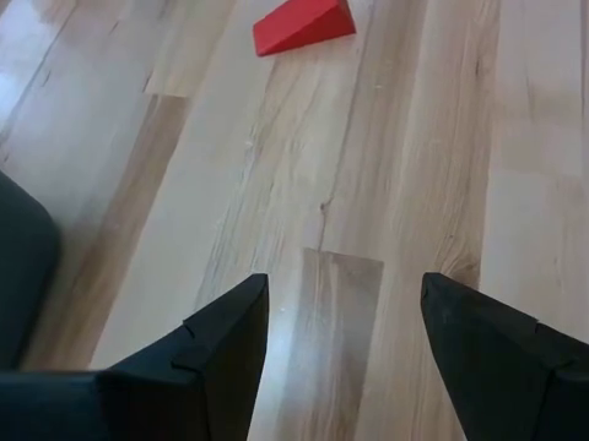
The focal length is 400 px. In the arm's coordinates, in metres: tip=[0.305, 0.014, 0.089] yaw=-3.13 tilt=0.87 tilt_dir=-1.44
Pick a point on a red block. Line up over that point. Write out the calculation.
Red block: at (308, 22)
Going straight down, the gripper lands at: (357, 352)
Gap right in the image ≈ -0.016 m
Gap up in the image ≈ 0.189 m
Image right, in the arm's axes = (cos(yaw), sin(yaw)) = (cos(-3.13), sin(-3.13)) = (-1.000, -0.012)
Image up, in the arm's axes = (-sin(yaw), cos(yaw)) = (0.012, -1.000)
Move = gap right × image right + gap up × image up = -0.016 × (-1.000, -0.012) + 0.189 × (0.012, -1.000) = (0.018, -0.189) m
Goal = tip + move = (0.305, 0.014) + (0.018, -0.189) = (0.323, -0.175) m
Distance to move = √(0.018² + (-0.189)²) = 0.190 m
Lined up before moving (within 0.02 m)? 0.190 ≥ 0.02, so no
